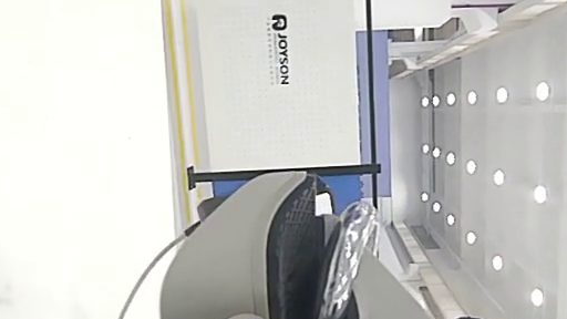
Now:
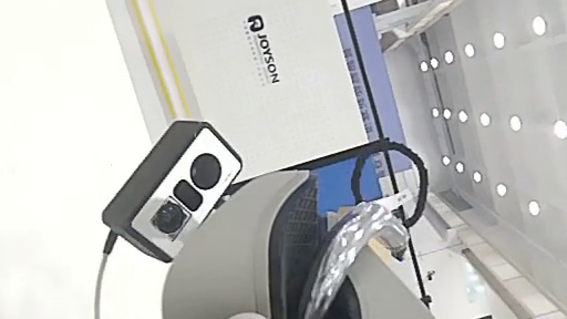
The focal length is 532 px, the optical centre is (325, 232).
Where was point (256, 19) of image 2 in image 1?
[280, 18]
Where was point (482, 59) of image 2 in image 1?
[481, 108]
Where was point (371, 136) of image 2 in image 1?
[364, 157]
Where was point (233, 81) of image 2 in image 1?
[242, 72]
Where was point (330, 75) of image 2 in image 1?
[338, 90]
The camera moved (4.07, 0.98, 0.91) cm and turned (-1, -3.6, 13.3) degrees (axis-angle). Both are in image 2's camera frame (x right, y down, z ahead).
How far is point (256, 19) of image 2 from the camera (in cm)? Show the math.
In image 1: (280, 18)
Lens distortion: small
Corrected for the turn = (280, 18) rotated by (1, 3.6, -13.3) degrees = (264, 21)
Disparity in x = 264 - 256 = 8 px, too small to triangulate
Estimated depth: about 309.8 cm
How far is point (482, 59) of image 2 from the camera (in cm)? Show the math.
In image 1: (481, 108)
Lens distortion: small
Corrected for the turn = (481, 108) rotated by (1, 3.6, -13.3) degrees = (484, 58)
Disparity in x = 484 - 482 = 2 px, too small to triangulate
Estimated depth: about 685.7 cm
